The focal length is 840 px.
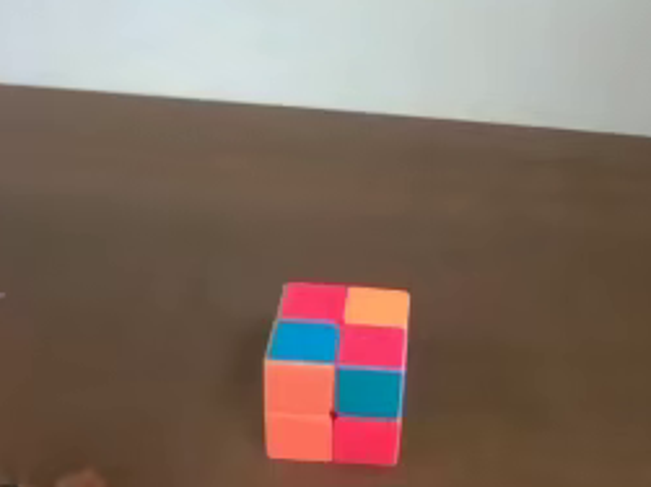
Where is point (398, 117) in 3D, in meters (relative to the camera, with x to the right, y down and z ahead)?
(0.055, -0.093, 0.618)

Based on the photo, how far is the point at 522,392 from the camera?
1.204 feet

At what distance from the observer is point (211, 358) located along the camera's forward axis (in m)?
0.384

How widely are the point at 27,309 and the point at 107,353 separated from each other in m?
0.052

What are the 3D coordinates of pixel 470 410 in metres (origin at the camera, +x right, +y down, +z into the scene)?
(0.063, 0.071, 0.357)

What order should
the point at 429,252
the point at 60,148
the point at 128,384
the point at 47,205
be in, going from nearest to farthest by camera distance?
the point at 128,384, the point at 429,252, the point at 47,205, the point at 60,148

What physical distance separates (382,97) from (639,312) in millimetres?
273

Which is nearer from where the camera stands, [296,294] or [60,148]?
[296,294]

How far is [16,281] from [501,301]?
23.9 cm

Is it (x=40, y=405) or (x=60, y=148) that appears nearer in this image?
(x=40, y=405)

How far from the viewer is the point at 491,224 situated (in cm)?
49.2

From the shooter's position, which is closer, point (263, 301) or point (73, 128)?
point (263, 301)

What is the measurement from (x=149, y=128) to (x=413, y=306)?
258mm

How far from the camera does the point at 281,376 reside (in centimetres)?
31.3

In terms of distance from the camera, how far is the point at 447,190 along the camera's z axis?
525 mm

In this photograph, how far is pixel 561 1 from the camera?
22.23 inches

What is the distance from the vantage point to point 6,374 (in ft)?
1.228

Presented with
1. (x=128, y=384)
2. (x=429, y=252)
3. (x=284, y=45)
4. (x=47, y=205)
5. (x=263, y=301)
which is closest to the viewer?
(x=128, y=384)

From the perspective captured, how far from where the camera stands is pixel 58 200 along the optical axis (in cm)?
50.0

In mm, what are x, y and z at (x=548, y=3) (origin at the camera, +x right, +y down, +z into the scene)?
(156, -167, 567)

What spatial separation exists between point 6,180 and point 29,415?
20.8cm

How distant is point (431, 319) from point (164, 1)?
324mm

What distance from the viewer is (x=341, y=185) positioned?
527 mm
